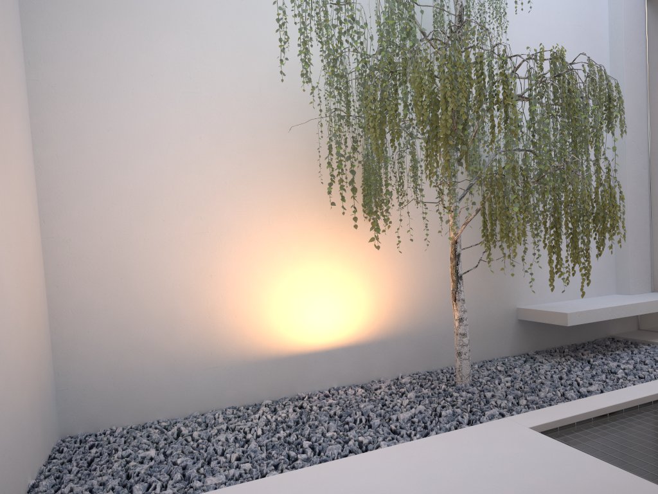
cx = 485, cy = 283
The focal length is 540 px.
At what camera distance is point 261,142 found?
142 inches

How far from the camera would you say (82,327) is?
3.16 m

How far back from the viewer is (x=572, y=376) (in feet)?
12.4

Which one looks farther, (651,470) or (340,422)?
(340,422)

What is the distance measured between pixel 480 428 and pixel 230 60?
2.85 metres

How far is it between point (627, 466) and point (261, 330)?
101 inches

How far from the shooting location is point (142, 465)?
2588 mm

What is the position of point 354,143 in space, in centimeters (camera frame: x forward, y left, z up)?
(362, 87, 94)

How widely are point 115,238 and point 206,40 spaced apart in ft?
4.45

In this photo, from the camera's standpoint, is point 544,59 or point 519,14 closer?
point 544,59

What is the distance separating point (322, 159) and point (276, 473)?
226cm

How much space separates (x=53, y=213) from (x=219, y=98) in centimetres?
116

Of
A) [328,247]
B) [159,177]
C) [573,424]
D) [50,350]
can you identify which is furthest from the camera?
[328,247]

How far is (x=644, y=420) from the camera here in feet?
9.40

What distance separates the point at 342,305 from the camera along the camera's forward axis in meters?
3.93

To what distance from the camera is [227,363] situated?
3555 mm

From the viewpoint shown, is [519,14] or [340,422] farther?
[519,14]

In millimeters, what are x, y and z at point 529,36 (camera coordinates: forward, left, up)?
(4667, -380, 2133)

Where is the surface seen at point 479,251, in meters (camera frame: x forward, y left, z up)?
(4.48, 0.02, 0.27)

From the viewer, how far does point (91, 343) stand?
318 centimetres

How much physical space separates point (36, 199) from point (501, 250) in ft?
9.79

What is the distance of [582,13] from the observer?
495 centimetres

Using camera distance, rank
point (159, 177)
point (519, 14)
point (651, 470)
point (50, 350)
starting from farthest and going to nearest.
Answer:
point (519, 14)
point (159, 177)
point (50, 350)
point (651, 470)
